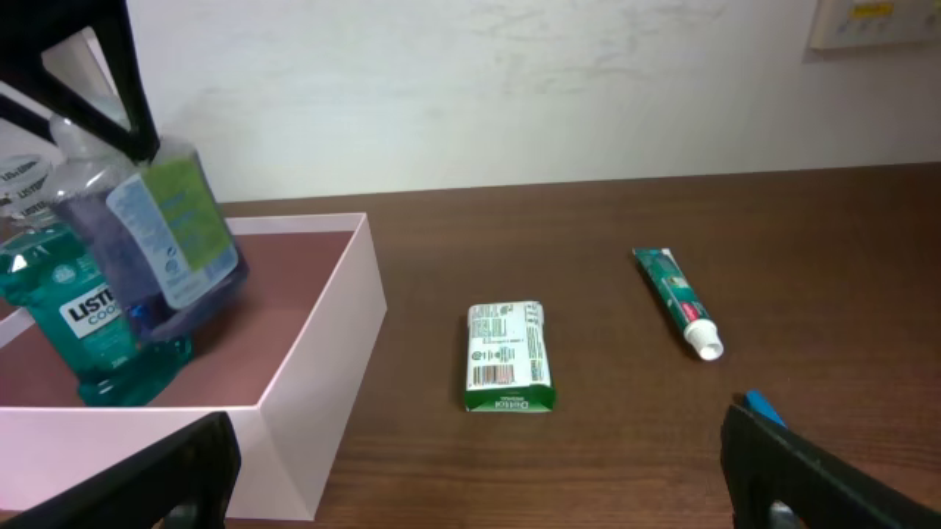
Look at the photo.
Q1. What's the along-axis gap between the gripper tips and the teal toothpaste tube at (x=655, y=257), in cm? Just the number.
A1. 31.3

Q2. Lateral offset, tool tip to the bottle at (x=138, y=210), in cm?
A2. 17.9 to the left

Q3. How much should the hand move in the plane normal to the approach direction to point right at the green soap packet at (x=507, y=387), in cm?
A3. 2.4 to the right and 11.9 down

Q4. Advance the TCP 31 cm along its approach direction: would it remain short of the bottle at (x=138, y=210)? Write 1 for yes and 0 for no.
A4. 0

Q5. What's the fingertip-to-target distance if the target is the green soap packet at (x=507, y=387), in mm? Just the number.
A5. 202

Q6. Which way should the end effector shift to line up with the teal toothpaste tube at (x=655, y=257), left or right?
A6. right

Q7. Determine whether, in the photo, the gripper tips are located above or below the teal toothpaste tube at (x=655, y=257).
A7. below

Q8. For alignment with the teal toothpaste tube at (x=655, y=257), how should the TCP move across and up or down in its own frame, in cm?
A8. 16.4 to the right and 9.9 down

